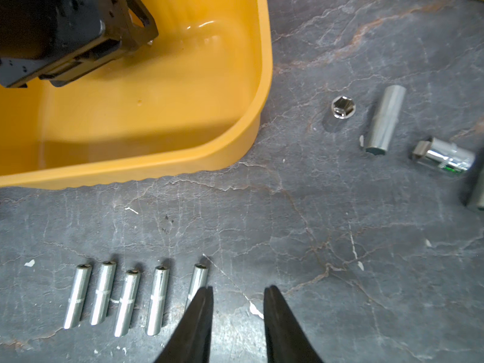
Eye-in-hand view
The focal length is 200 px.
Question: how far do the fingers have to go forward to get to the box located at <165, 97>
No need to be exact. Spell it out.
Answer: fourteen centimetres

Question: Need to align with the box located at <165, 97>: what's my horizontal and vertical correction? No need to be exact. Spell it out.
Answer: seven centimetres left, seven centimetres up

